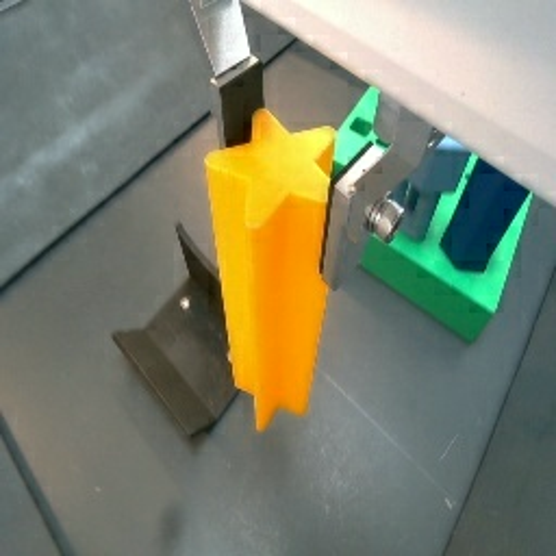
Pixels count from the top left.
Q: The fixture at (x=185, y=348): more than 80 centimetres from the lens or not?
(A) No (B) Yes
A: (A)
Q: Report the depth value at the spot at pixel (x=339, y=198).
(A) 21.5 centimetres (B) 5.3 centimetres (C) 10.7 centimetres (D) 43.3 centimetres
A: (C)
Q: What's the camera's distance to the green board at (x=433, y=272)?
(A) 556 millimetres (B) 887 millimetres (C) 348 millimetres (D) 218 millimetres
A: (C)
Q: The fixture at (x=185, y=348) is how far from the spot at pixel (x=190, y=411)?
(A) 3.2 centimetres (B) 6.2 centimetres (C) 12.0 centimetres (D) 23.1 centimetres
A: (B)
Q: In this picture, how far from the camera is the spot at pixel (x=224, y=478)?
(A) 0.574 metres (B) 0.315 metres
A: (B)
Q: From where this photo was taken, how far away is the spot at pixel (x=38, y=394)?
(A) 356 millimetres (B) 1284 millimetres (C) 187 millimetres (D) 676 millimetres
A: (A)
